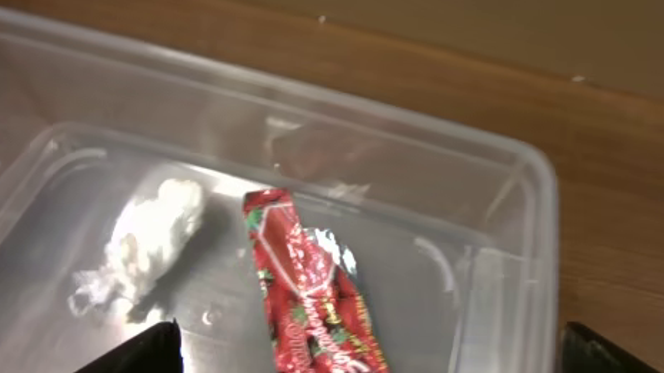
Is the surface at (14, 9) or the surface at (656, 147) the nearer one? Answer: The surface at (656, 147).
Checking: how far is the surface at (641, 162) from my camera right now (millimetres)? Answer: About 319 mm.
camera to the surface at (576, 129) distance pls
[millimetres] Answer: About 334 mm.
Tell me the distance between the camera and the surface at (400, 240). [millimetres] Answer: About 289 mm.
